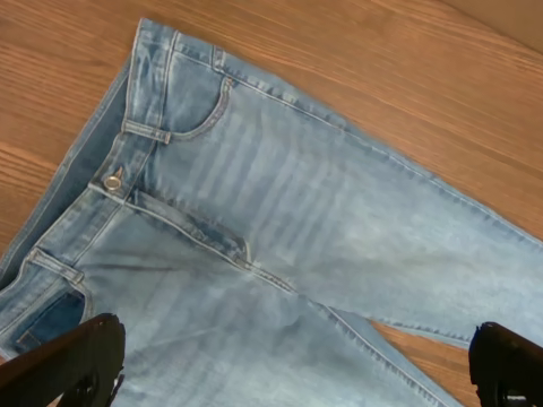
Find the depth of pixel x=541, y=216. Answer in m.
0.486 metres
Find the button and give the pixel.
x=113, y=180
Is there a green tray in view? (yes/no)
no
